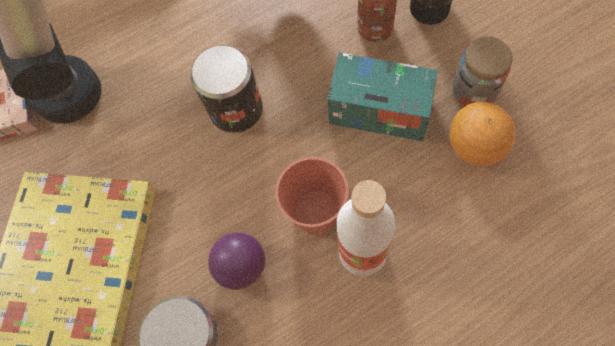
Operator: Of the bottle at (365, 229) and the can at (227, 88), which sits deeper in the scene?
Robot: the can
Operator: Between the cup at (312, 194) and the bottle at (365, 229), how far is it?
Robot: 20.5 cm
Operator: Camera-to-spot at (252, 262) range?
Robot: 66.1 cm
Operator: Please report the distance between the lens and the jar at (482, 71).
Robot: 68.1 cm
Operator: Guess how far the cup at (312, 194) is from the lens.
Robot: 73.9 cm
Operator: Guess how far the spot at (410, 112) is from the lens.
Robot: 69.1 cm
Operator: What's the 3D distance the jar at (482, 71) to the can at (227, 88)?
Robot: 31.0 cm
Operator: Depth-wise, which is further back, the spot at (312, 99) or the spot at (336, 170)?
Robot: the spot at (312, 99)
